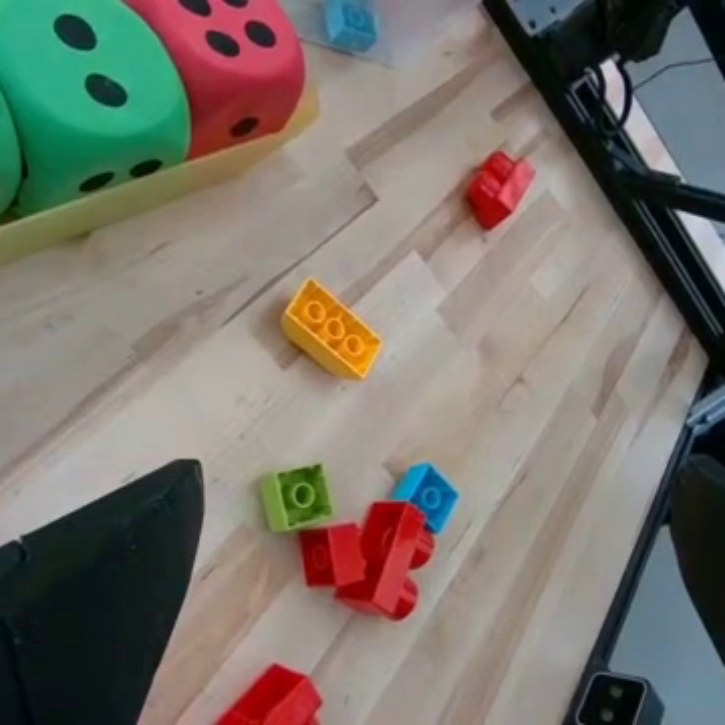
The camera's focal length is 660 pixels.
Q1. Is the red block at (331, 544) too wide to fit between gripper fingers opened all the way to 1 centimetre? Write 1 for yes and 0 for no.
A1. 1

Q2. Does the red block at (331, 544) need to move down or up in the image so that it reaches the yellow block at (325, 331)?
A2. Up

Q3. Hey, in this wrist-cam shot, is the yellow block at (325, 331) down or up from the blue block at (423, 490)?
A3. Up

